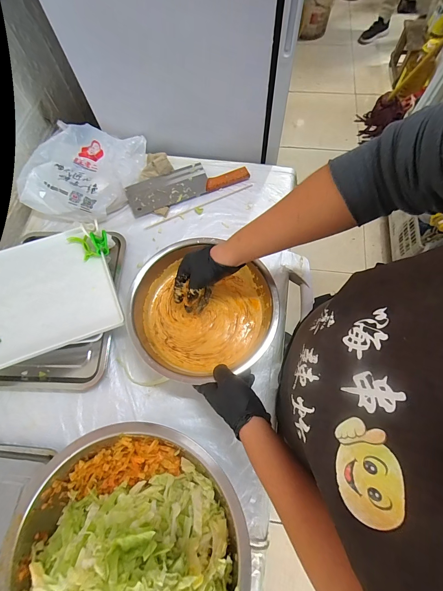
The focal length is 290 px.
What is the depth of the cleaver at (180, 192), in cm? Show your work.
Opposite edges: (130, 207), (245, 167)
True size ≈ 32.1 cm
Size in pixels = √((245 − 130)² + (207 − 167)²) = 122 px
Distance from the camera = focal length × true size / size in pixels = 290 × 32.1 / 122 = 76.3 cm
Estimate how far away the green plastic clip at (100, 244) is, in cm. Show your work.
Opposite edges: (101, 230), (106, 255)
True size ≈ 5.4 cm
Size in pixels = √((106 − 101)² + (255 − 230)²) = 25 px
Distance from the camera = focal length × true size / size in pixels = 290 × 5.4 / 25 = 62.6 cm
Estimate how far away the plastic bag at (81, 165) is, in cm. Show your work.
Opposite edges: (20, 172), (141, 172)
True size ≈ 31.5 cm
Size in pixels = 141 − 20 = 121 px
Distance from the camera = focal length × true size / size in pixels = 290 × 31.5 / 121 = 75.5 cm
